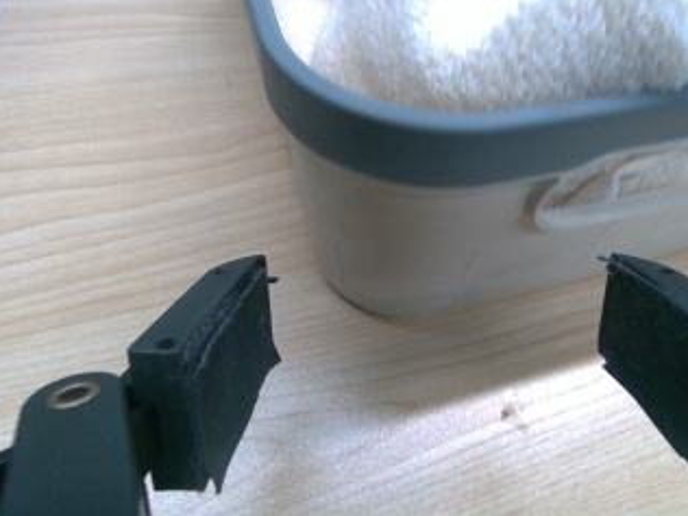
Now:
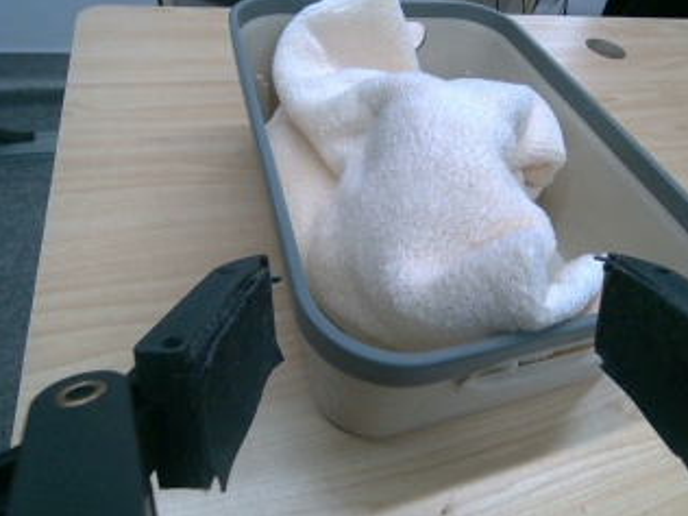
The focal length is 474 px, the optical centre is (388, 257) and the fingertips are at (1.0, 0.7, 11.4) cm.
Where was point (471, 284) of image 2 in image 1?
[561, 4]
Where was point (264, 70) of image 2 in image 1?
out of view
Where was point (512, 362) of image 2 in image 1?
[618, 167]
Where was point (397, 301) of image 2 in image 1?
[431, 75]
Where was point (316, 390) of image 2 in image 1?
[322, 254]
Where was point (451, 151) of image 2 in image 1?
out of view
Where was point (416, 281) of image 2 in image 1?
[463, 38]
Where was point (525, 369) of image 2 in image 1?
[627, 200]
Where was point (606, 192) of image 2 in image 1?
out of view
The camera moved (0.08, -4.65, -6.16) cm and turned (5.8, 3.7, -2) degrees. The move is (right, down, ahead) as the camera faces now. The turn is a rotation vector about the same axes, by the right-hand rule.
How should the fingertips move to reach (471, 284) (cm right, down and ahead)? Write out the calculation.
Match in image 1: (561, 4)
Lens distortion: small
With the camera's turn undone = (561, 4) rotated by (-5.8, -3.7, 2) degrees = (527, 72)
Shift in y = 72 − 284 = -212 px
Pixels from centre = 72 − 257 = -185 px
Depth = (focal length × move down − pixels from centre × move ahead) / shift = (474 × (-4.65) − (-185) × (-6.16)) / (-212) = (-2204.1 − 1139.6) / (-212) = -3343.7 / (-212) = 15.8 cm
Right of the camera = (x − centre x) × depth / focal length = (471 − 388) × 15.8 / 474 = 2.8 cm
Down from the camera = (y − centre y) × depth / focal length = (284 − 257) × 15.8 / 474 = 0.9 cm
From the fingertips = (right, down, depth) − fingertips = (2.8, 0.9, 15.8) − (1.0, 0.7, 11.4) = (1.8, 0.2, 4.4) cm
Would closing now pinch that exact spot? no
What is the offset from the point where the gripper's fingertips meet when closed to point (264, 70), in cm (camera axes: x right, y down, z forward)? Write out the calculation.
Match in image 1: out of view, so can't triangulate
Depth by eye ≈ 31.9 cm
Right of the camera = (x − centre x) × depth / focal length = (264 − 388) × 31.9 / 474 = -8.3 cm
Down from the camera = (y − centre y) × depth / focal length = (70 − 257) × 31.9 / 474 = -12.6 cm
From the fingertips = (right, down, depth) − fingertips = (-8.3, -12.6, 31.9) − (1.0, 0.7, 11.4) = (-9.3, -13.3, 20.5) cm
Would closing now pinch that exact spot? no
